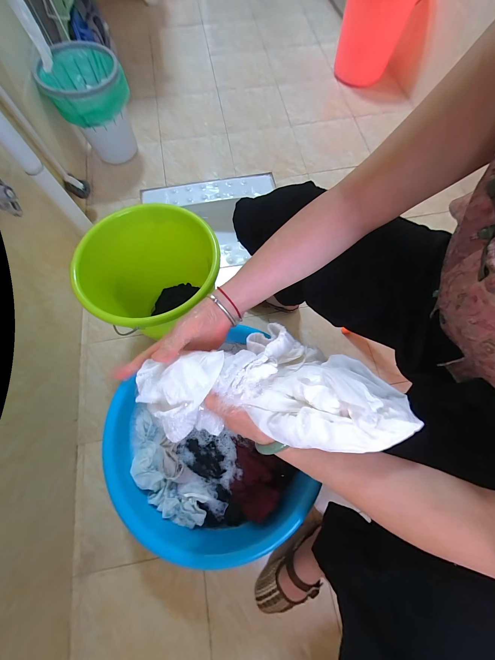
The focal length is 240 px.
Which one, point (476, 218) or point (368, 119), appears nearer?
point (476, 218)

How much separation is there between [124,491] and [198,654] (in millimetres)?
418

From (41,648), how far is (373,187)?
102.5cm

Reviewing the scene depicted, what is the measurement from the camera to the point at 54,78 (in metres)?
0.822

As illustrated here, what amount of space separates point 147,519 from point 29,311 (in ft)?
1.903

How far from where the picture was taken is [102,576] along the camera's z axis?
0.587m

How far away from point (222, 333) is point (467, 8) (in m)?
1.527

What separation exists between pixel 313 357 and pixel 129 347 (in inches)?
24.78

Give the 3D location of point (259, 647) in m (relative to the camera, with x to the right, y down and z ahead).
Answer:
(0.027, 0.735, 0.555)

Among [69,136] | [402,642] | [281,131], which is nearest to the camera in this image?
[402,642]

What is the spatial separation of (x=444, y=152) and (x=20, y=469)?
853 millimetres

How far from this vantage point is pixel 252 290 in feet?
1.068

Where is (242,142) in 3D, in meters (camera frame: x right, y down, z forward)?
(-0.025, -0.876, 1.117)

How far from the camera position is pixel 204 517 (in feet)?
1.760

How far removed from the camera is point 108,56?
0.799 metres

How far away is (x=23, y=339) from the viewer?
0.594 m

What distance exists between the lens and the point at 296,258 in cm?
31.4

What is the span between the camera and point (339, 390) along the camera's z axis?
234 mm

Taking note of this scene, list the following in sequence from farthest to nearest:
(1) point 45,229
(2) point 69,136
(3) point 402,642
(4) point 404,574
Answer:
(2) point 69,136 → (1) point 45,229 → (4) point 404,574 → (3) point 402,642

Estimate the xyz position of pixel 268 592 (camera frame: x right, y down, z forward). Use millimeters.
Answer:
(48, 604, 552)

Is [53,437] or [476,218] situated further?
[53,437]

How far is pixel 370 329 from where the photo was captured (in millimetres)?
545
